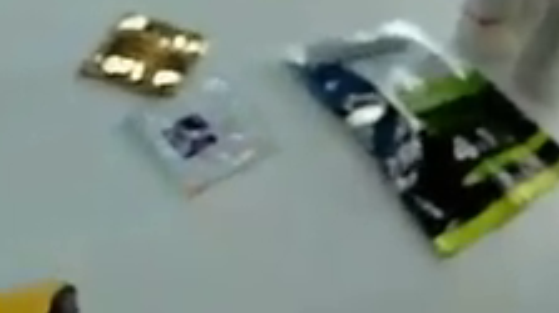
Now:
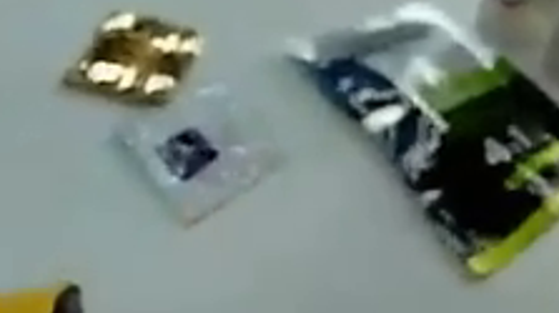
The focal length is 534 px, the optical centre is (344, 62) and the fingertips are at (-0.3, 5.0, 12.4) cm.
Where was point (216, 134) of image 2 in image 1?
[216, 122]
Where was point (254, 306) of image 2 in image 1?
[245, 269]
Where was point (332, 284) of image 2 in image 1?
[314, 254]
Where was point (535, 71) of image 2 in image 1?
[505, 83]
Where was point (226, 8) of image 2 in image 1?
[228, 17]
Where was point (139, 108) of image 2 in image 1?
[148, 98]
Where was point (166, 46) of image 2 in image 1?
[173, 46]
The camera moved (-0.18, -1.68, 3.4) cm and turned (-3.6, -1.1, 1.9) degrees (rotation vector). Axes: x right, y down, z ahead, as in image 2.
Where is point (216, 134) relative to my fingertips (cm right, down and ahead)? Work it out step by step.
Same point in image 1: (216, 122)
Lens distortion: small
Without the rotation = (216, 122) rotated by (3.6, 1.1, -1.9) degrees = (229, 92)
Parallax in y = 92 - 134 = -42 px
Pixels from centre = 92 - 62 = 30 px
Depth = (focal length × move down - pixels from centre × move ahead) / parallax = (534 × (-1.68) - 30 × 3.4) / (-42) = (-897.12 - 102) / (-42) = -999.12 / (-42) = 23.8 cm
Right of the camera ≈ -5.9 cm
Down from the camera ≈ 3.3 cm
Offset = (right, down, depth) - fingertips = (-5.9, 3.3, 23.8) - (-0.3, 5.0, 12.4) = (-5.6, -1.7, 11.4) cm
Between the fingers? no
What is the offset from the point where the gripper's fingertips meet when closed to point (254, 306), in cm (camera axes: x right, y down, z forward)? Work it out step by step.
Same point in image 1: (245, 269)
Lens distortion: too large to triangulate
Depth by eye ≈ 18.3 cm
Right of the camera ≈ -3.4 cm
Down from the camera ≈ 9.2 cm
Offset = (right, down, depth) - fingertips = (-3.4, 9.2, 18.3) - (-0.3, 5.0, 12.4) = (-3.1, 4.2, 5.9) cm
Between the fingers? no
